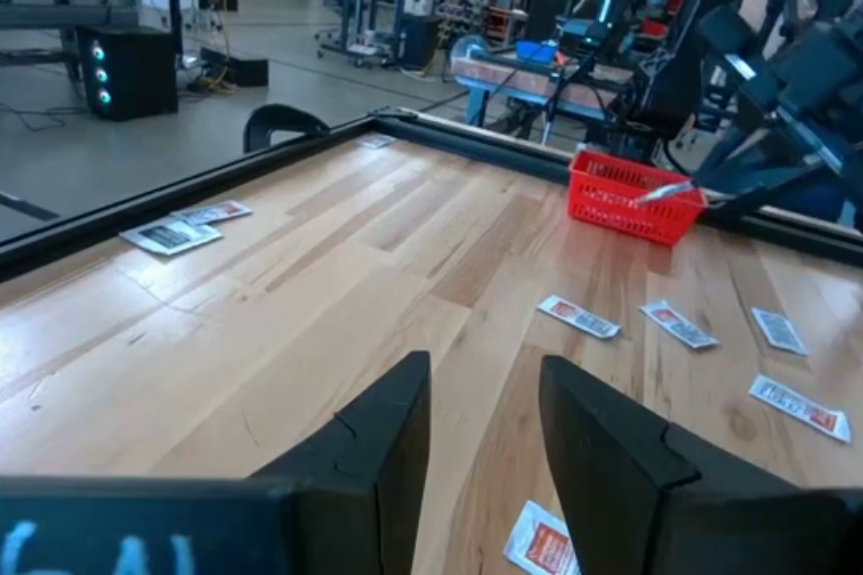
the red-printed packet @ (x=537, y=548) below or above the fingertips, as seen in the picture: below
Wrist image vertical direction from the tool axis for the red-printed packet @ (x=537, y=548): down
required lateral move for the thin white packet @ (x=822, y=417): right
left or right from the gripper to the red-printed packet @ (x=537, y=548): right
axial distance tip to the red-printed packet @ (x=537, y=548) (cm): 9
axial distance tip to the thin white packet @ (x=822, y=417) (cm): 22
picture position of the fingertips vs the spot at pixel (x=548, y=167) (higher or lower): lower
